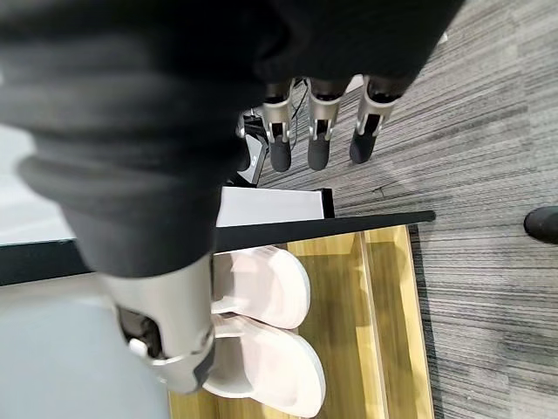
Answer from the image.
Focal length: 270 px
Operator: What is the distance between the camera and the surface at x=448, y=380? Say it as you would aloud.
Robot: twenty-five inches
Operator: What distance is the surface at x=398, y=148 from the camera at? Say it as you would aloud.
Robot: twenty-seven inches
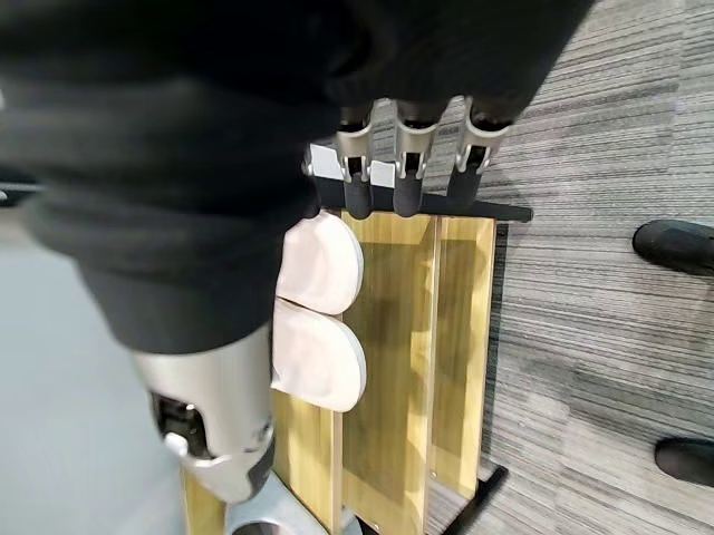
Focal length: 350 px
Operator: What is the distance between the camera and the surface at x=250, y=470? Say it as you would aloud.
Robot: three inches
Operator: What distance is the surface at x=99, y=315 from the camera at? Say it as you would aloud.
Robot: sixteen inches
